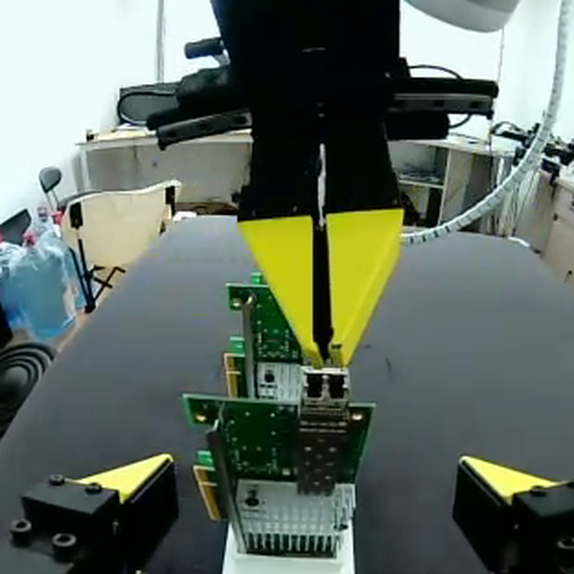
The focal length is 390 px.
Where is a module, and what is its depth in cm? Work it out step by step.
Location: (278, 468)
Opposite edges: (184, 400), (366, 436)
Size in pixels = sqrt((366 - 184)**2 + (436 - 400)**2) = 186 px
Physical size ~ 6.6 cm
Depth = focal length * physical size / size in pixels = 390 * 6.6 / 186 = 13.8 cm
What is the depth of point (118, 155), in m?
2.742
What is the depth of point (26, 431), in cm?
26.2
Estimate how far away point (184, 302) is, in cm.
45.0
